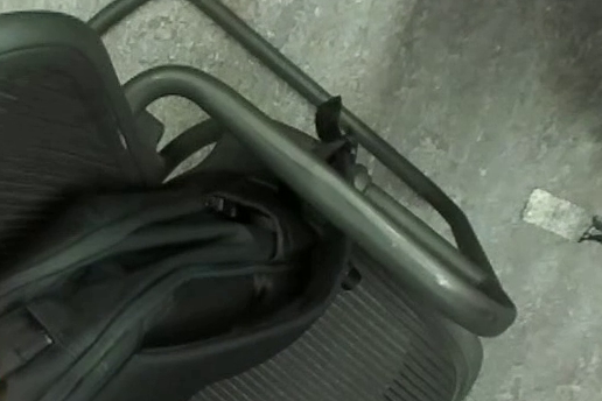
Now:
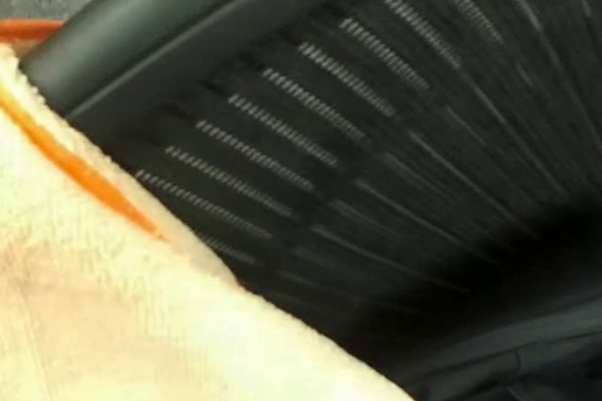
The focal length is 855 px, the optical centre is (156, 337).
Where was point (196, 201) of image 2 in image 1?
out of view
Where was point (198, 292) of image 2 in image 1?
out of view
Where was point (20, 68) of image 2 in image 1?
out of view
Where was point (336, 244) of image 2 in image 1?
out of view
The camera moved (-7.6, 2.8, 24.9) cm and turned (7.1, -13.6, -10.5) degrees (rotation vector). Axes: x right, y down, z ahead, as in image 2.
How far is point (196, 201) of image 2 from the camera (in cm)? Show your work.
Match in image 1: out of view, so can't triangulate
Depth by eye ≈ 22.2 cm
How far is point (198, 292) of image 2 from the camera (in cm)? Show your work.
Match in image 1: out of view, so can't triangulate
Depth by eye ≈ 20.2 cm
